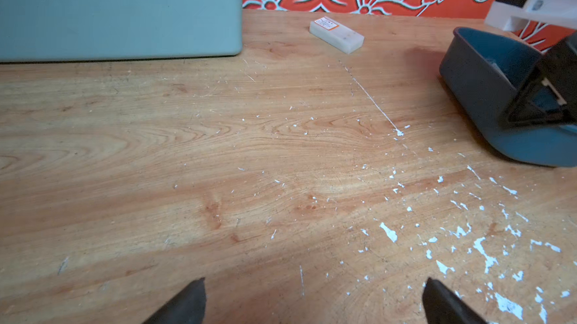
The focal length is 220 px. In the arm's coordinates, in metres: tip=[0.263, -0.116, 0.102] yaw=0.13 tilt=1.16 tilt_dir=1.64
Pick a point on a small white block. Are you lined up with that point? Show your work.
Small white block: at (343, 37)
Spot straight below the gripper: (295, 318)
Error right in the picture: about 0.065 m
Error up in the picture: about 0.397 m
Picture right, in the arm's axes = (cos(yaw), sin(yaw)) = (cos(0.13), sin(0.13)) = (0.992, 0.130)
Picture up, in the arm's axes = (-sin(yaw), cos(yaw)) = (-0.130, 0.992)
Move = error right * picture right + error up * picture up = 0.065 * (0.992, 0.130) + 0.397 * (-0.130, 0.992) = (0.013, 0.402) m
New position = tip + move = (0.263, -0.116) + (0.013, 0.402) = (0.276, 0.286) m
Length of the move = sqrt(0.013^2 + 0.402^2) = 0.402 m
Lined up (within 0.02 m)? 0.402 >= 0.02, so no
